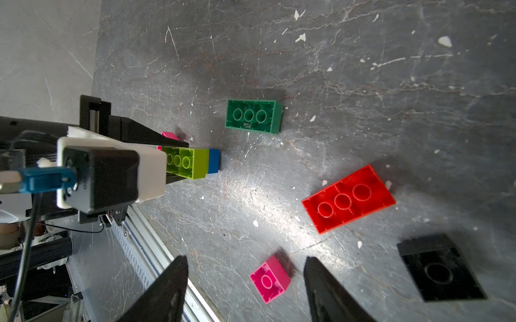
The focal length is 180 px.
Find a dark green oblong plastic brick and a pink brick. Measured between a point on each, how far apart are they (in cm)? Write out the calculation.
Dark green oblong plastic brick: pixel (251, 115), depth ≈ 21.3 cm
Pink brick: pixel (269, 277), depth ≈ 20.1 cm
Offset in the image plane ≈ 17.2 cm
Depth offset = 21.3 − 20.1 = 1.2 cm
Total distance = √(offset in the image plane² + depth offset²) = √(17.2² + 1.2²) = 17.2 cm
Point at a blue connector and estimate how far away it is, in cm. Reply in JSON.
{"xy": [40, 179], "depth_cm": 8.5}
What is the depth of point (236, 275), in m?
0.254
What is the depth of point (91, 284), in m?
0.599
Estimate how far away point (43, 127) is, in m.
0.154
